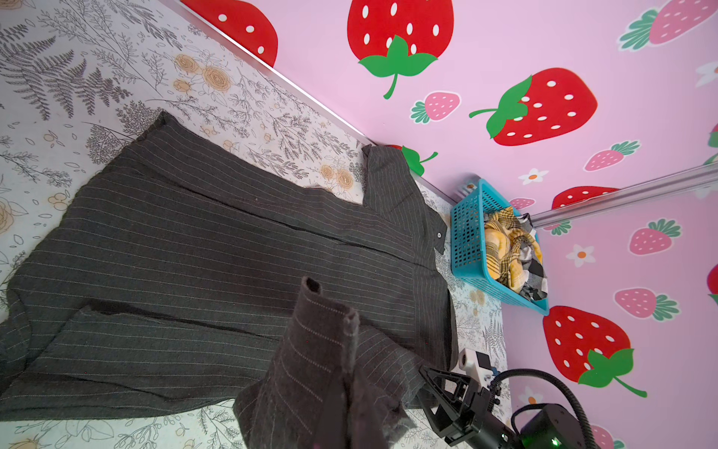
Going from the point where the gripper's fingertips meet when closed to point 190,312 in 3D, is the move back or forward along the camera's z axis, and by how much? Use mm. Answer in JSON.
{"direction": "forward", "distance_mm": 209}

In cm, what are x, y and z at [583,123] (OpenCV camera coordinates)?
(47.8, -21.4, 51.0)

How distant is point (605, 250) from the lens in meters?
0.660

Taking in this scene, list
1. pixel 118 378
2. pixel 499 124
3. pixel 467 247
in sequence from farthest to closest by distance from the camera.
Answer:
1. pixel 467 247
2. pixel 499 124
3. pixel 118 378

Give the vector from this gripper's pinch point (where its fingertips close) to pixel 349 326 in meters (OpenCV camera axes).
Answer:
(0.001, -0.019, 0.002)

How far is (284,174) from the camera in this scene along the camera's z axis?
0.429m

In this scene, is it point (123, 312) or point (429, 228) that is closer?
point (123, 312)

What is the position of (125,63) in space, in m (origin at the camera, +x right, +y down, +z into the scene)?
(-0.291, -0.210, 0.326)

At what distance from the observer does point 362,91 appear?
0.508 meters

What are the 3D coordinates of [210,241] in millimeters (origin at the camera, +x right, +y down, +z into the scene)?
(-184, 8, 335)

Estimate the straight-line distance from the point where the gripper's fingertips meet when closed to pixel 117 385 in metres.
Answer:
0.293

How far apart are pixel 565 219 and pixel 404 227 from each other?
550 millimetres

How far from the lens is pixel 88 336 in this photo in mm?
247

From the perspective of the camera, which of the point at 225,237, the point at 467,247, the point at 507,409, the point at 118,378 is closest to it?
the point at 118,378

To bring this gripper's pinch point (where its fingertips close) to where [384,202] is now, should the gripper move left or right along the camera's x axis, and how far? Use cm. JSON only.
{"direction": "right", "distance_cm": 7.9}

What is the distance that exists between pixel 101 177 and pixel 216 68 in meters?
0.230

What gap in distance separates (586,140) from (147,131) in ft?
2.653

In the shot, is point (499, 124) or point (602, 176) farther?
point (602, 176)

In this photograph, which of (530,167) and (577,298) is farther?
(577,298)

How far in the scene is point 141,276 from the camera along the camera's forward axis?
0.935 ft

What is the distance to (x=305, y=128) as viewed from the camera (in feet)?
1.568

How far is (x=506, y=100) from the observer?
48.9cm

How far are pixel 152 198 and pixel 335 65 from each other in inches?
14.55

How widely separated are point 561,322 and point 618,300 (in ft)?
0.431

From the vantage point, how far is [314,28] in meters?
0.420

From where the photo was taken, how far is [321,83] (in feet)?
1.648

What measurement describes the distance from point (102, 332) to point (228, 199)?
0.192m
